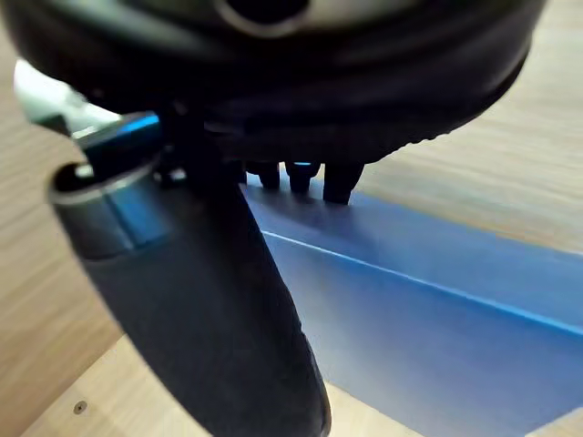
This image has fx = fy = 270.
Prompt: If I drew a straight line from the spot at pixel (383, 88) to the folder @ (436, 318), how long would it be?
Response: 4.0 inches.

Prompt: I want to know how far the spot at pixel (259, 384) is from the spot at pixel (364, 419).
Response: 10.9 inches.

Prompt: camera to the folder @ (436, 318) distance pls
Response: 4.5 inches.

